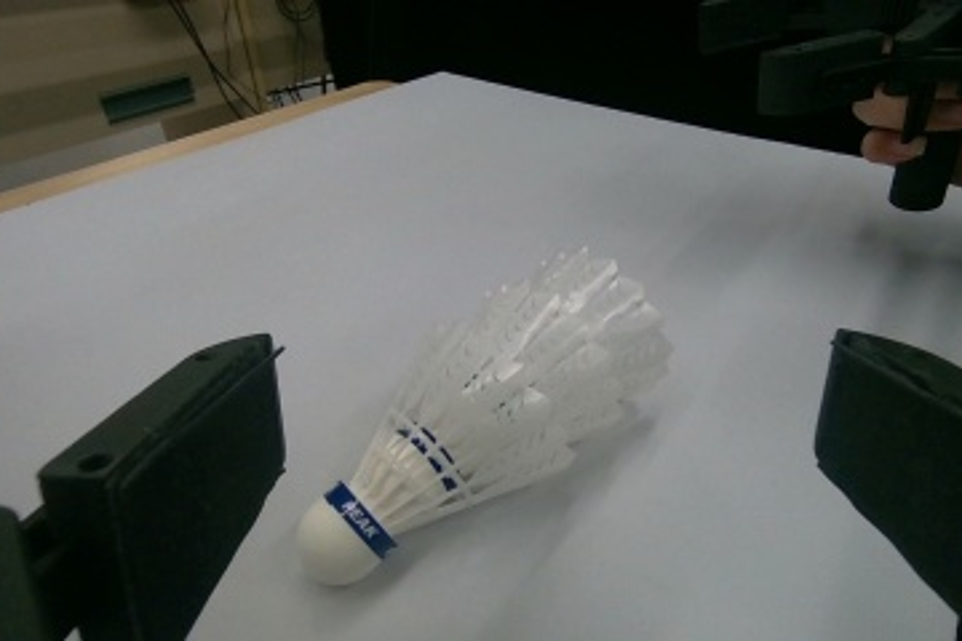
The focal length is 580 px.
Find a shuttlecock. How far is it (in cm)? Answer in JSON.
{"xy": [527, 375], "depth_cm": 17.5}
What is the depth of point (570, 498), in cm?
19.5
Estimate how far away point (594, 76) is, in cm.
106.4
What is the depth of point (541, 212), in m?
0.361
